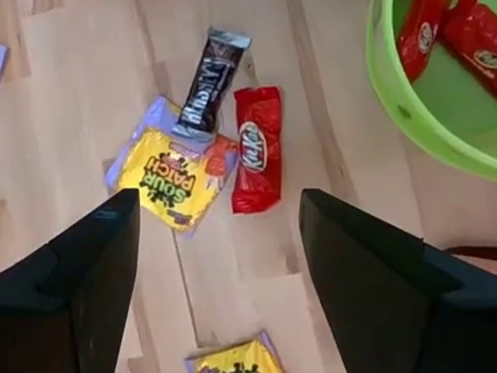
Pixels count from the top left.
Q1. Can the hand, opened 10 mm, get around the red candy bar located at [255, 195]? (Y/N)
A1. N

Q2. The red candy bar located at [255, 195] — how long is it, in mm?
A2. 87 mm

Q3. Find the distance between the red candy bar located at [255, 195] and the camera. I need it in mm.
A3. 302 mm

